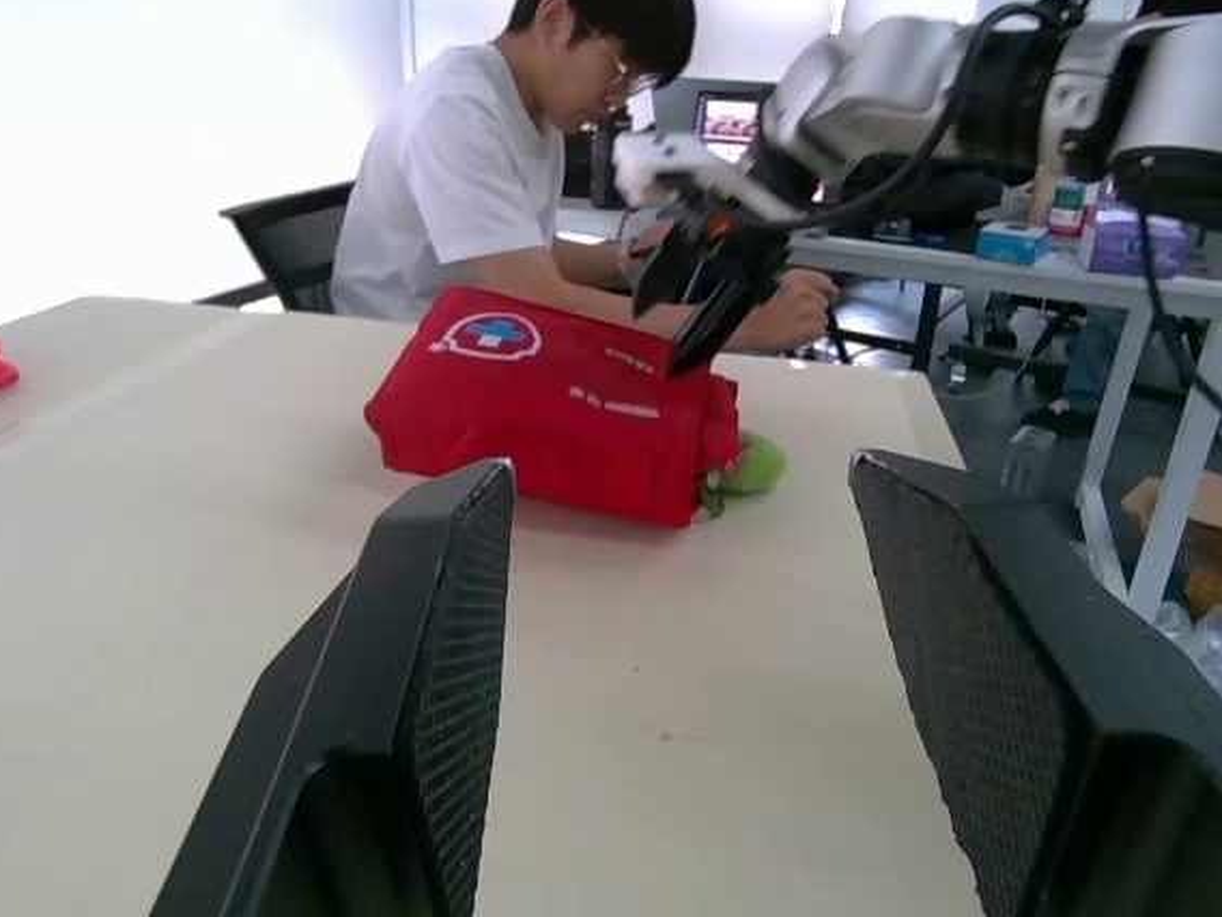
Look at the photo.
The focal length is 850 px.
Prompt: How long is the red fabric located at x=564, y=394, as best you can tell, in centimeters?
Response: 18.8cm

